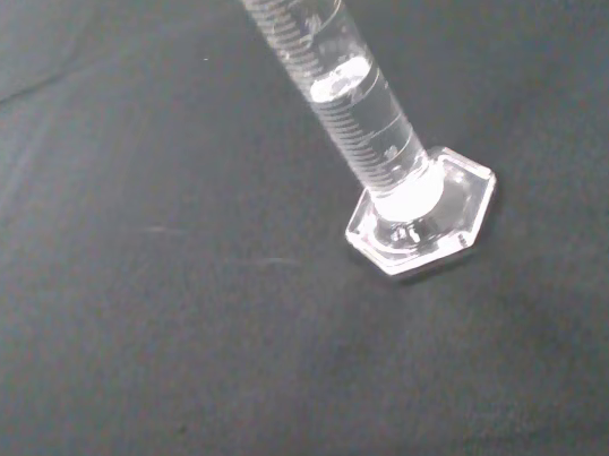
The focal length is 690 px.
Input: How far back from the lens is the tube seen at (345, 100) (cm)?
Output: 22.3cm
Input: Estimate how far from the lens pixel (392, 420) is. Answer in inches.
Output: 8.9in
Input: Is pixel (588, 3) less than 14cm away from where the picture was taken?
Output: no
